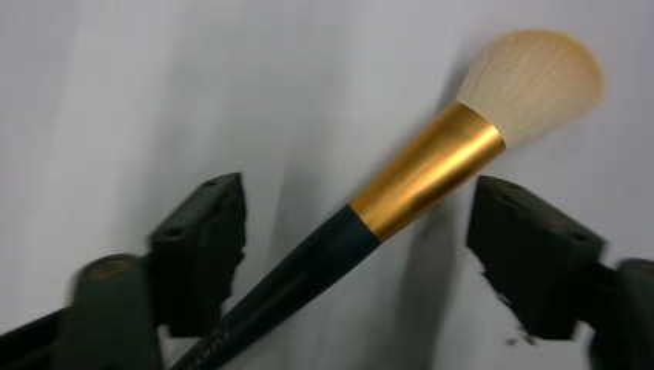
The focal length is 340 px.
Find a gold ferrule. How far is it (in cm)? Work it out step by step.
Pixel: (455, 147)
Opposite edges: (364, 223), (485, 120)
Size in the image = √((485 − 364)² + (223 − 120)²) = 159 px
Real size ≈ 4.5 cm
Distance from the camera = focal length × real size ÷ size in the image = 340 × 4.5 ÷ 159 = 9.6 cm
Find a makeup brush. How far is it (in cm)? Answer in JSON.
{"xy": [532, 82], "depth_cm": 8.9}
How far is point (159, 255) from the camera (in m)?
0.06
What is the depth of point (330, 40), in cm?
11.8
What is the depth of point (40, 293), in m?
0.13
